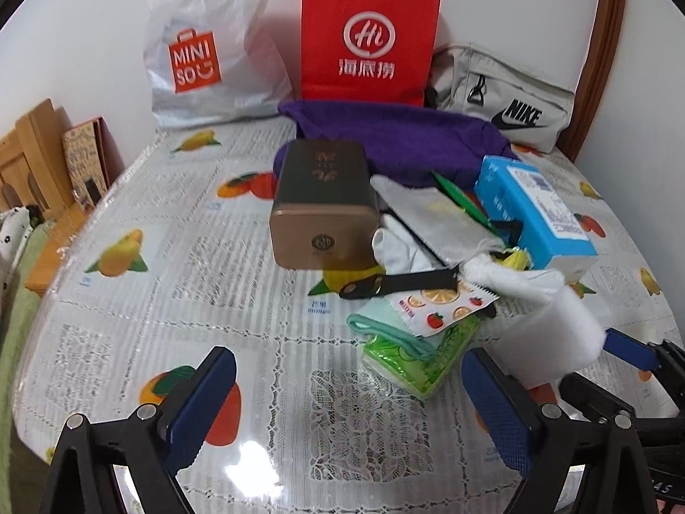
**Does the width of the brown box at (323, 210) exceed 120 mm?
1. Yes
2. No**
2. No

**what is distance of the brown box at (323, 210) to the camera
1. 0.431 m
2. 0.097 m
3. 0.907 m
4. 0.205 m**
4. 0.205 m

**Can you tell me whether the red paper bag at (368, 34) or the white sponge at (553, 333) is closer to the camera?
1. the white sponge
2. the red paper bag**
1. the white sponge

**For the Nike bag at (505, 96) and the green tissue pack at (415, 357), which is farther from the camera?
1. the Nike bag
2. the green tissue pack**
1. the Nike bag

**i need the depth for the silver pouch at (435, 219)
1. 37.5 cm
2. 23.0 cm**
2. 23.0 cm

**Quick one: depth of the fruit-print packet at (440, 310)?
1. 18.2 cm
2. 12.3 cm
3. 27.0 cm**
1. 18.2 cm

